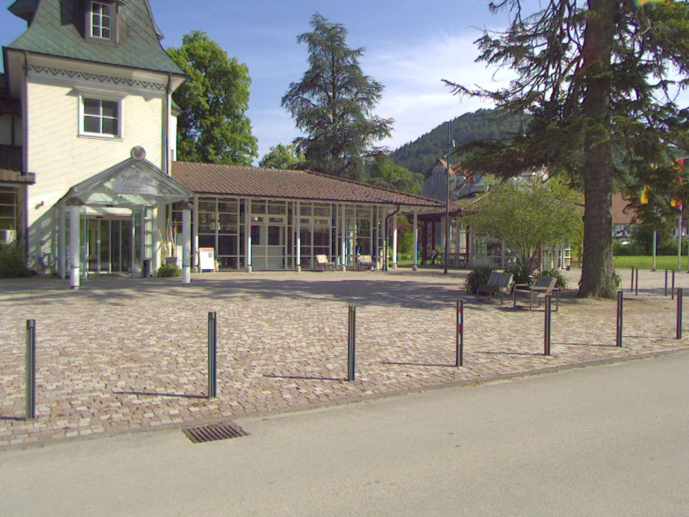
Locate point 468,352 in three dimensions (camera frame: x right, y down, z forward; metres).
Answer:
(1.85, 1.34, 8.55)

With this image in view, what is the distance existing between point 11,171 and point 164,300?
11715 mm

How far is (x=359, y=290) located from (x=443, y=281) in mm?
4527

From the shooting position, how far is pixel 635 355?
8710 millimetres

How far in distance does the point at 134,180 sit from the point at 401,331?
9606 mm

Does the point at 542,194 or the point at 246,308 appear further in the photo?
the point at 542,194

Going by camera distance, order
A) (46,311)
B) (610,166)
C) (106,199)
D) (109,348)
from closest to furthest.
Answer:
1. (109,348)
2. (46,311)
3. (610,166)
4. (106,199)

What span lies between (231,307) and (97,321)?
2.81 m

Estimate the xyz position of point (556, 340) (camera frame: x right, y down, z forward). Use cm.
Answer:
(350, 131, 952)

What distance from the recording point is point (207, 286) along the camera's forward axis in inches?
639

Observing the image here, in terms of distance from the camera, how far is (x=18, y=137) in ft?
84.6

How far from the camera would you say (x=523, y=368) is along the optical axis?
7611mm

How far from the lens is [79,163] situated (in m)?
22.0

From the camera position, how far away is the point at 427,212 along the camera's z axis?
36215 millimetres

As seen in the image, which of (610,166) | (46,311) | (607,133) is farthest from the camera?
(610,166)

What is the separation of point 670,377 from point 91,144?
21.4 m

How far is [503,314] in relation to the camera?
39.9ft

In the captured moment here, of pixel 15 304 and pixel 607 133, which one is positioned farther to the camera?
pixel 607 133

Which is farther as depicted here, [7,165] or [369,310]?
[7,165]

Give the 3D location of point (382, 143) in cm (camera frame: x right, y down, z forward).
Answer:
(325, -952, 4906)

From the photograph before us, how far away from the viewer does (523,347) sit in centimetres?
892

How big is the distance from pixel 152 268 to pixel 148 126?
616 cm

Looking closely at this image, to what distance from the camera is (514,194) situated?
2653cm
